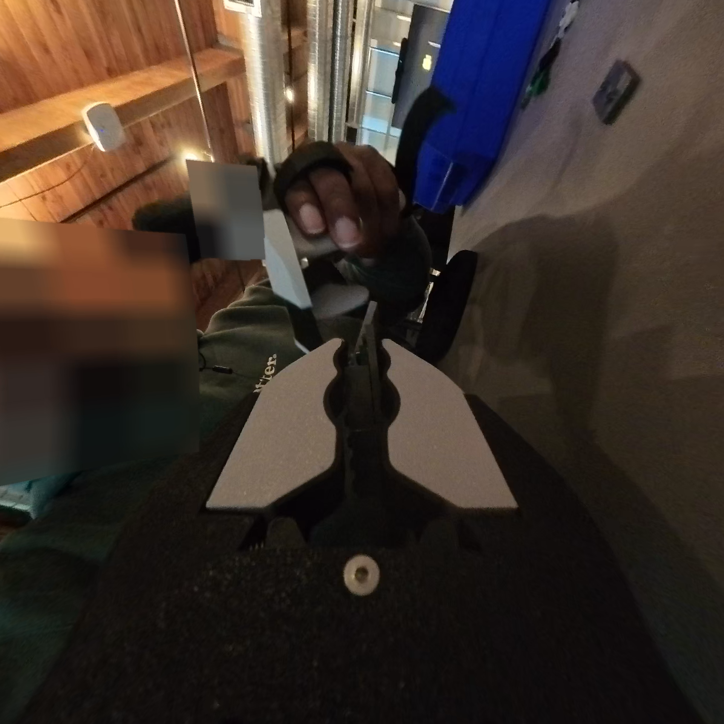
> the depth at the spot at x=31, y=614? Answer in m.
0.203 metres
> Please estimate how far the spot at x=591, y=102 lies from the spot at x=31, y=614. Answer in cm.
46.7 centimetres
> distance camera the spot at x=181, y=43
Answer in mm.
2945 millimetres
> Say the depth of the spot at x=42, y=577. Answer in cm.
22.0 centimetres
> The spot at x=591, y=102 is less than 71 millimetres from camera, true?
no
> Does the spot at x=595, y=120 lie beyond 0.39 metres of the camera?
no
